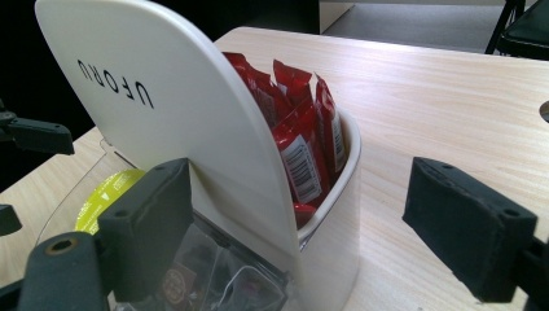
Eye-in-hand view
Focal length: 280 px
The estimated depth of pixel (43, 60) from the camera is 63.0 centimeters.
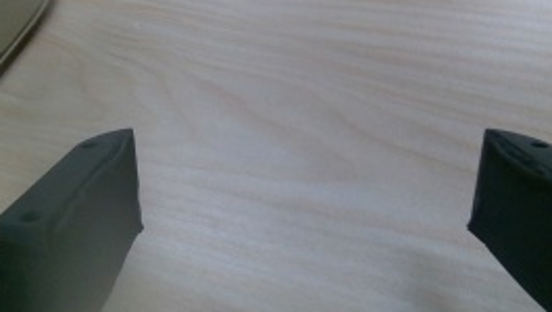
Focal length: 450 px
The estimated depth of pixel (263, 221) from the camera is 14.3 centimeters.
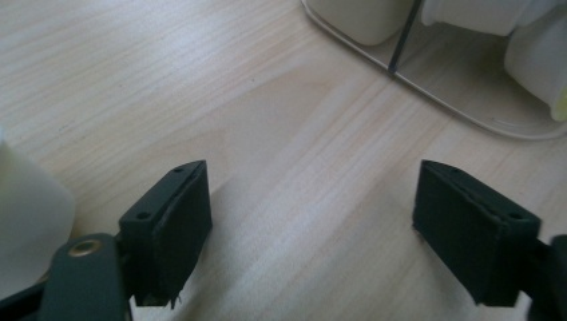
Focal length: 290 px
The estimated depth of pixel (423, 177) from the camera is 8.8 centimeters.
